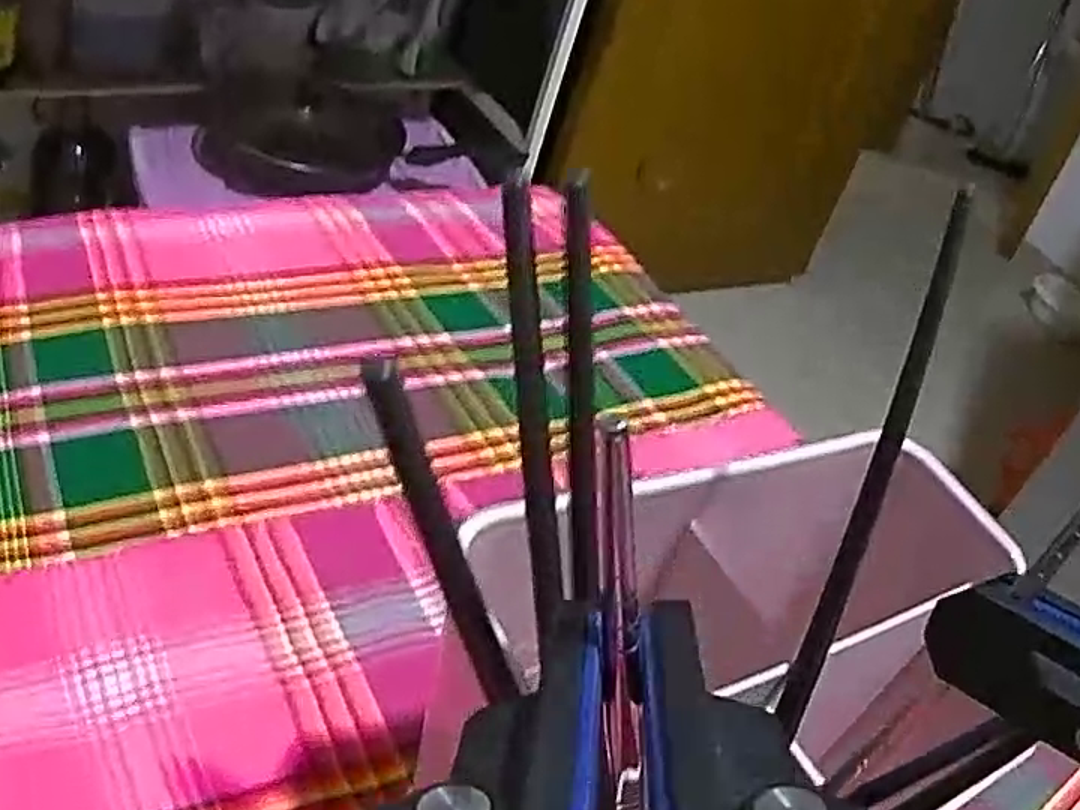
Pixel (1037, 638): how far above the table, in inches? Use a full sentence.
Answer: Measured up from the table, pixel (1037, 638) is at 7.2 inches.
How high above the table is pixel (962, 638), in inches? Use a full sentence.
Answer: Measured up from the table, pixel (962, 638) is at 6.8 inches.
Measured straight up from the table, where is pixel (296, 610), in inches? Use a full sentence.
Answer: Relative to the table, the height of pixel (296, 610) is 0.0 inches.
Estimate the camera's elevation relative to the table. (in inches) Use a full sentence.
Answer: The camera is 10.8 inches above the table.
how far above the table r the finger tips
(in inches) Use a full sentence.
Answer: The fingertips are 6.8 inches off the table.
